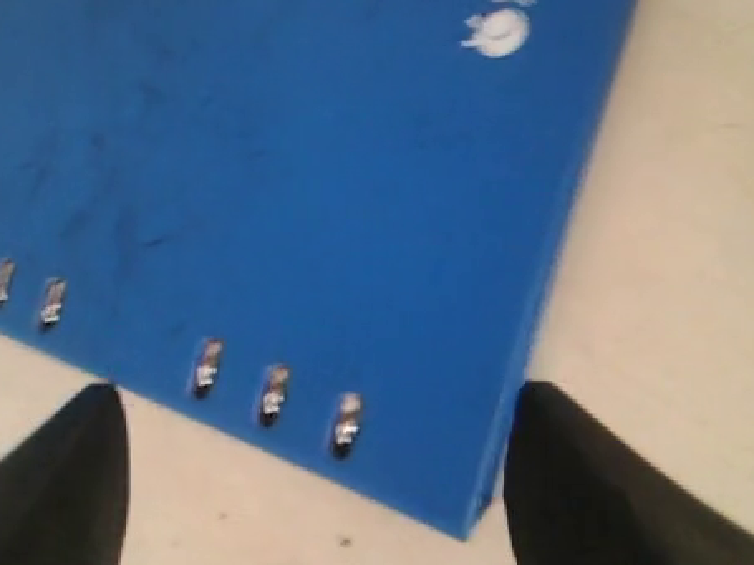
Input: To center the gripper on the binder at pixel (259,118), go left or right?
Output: left
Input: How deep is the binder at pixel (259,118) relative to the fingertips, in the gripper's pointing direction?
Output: 8.3 cm
